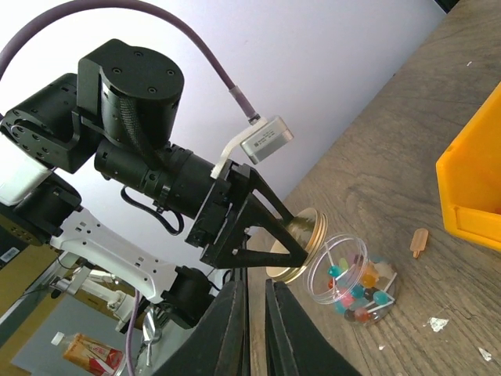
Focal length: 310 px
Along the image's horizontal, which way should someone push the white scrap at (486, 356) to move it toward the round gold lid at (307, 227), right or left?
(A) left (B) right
A

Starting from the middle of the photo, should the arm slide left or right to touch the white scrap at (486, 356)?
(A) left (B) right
B

